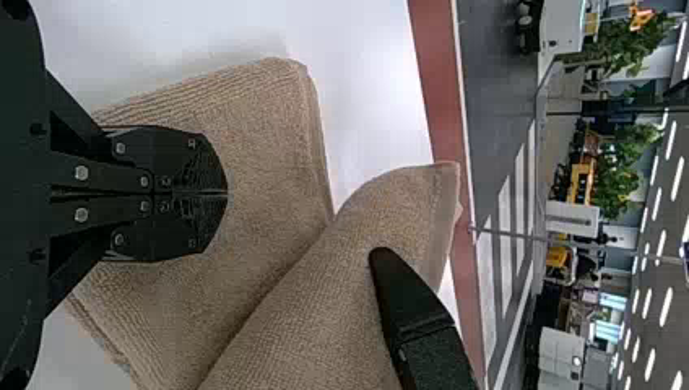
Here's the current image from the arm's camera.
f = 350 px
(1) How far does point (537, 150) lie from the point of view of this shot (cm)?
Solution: Roughly 623.1 centimeters
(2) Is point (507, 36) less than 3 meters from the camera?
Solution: No
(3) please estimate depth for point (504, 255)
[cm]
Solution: Roughly 497.4 centimeters
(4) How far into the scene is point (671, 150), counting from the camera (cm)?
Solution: Roughly 968.7 centimeters
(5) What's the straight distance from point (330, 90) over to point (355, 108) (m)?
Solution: Roughly 0.038 meters
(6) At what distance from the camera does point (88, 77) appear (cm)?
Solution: Roughly 18.4 centimeters
